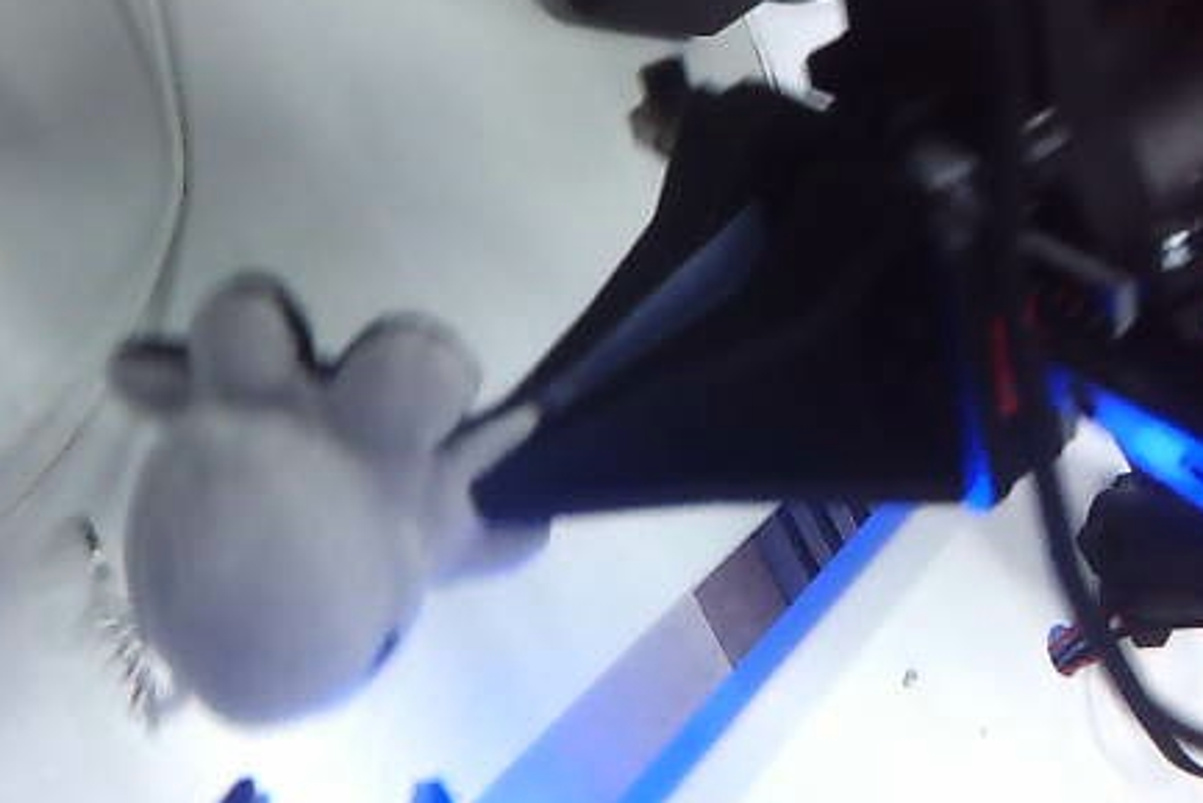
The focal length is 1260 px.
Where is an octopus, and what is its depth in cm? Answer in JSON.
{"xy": [279, 532], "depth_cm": 19.3}
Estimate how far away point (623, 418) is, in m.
0.209
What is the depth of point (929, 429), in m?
0.204
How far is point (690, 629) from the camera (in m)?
0.401
